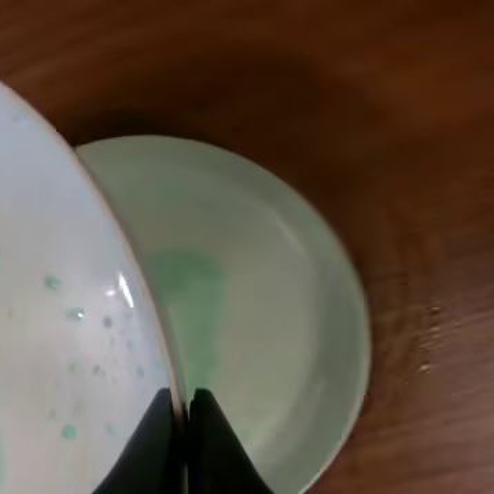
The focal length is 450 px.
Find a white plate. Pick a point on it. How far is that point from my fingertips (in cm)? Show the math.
Where the fingertips would meet: pixel (183, 408), depth ≈ 9.5 cm
White plate: pixel (247, 265), depth ≈ 20.8 cm
Forward = object depth − fingertip depth = 20.8 − 9.5 = 11.3 cm
Right of the fingertips ≈ 3.0 cm
Down from the fingertips ≈ -2.5 cm
Total distance = √(forward² + right² + down²) = √(11.3² + 3.0² + (-2.5)²) = 12.0 cm
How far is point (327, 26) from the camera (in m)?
0.20
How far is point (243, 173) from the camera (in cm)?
20.2
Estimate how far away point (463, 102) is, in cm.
19.6
